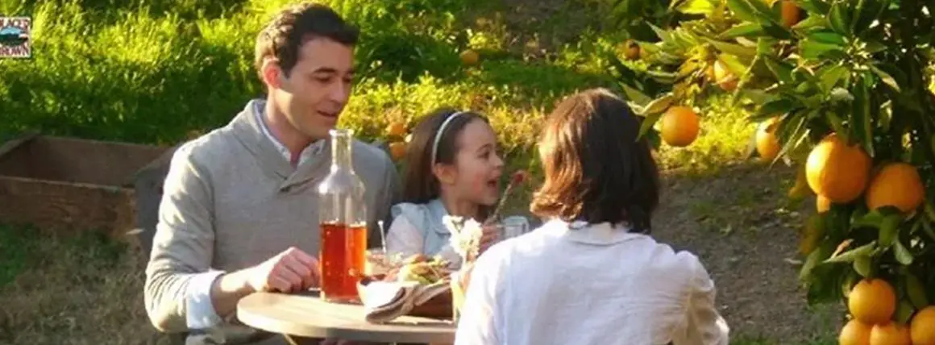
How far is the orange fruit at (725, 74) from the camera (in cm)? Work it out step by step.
Endpoints: (713, 64), (736, 88)
Physical size ≈ 6.8 cm
Size in the image = sqrt((736 - 713)^2 + (88 - 64)^2) = 33 px
Focal length ≈ 1930 px
Depth = focal length * physical size / size in the image = 1930 * 6.8 / 33 = 397.7 cm
